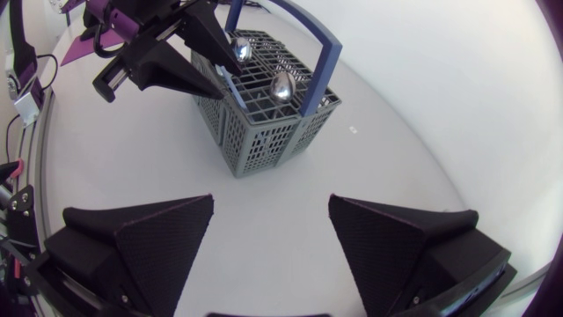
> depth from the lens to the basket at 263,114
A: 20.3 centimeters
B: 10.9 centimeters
A
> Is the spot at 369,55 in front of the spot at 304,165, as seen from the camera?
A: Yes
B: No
B
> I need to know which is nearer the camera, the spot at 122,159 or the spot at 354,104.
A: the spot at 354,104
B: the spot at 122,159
B
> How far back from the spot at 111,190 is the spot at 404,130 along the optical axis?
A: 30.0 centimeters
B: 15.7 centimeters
A
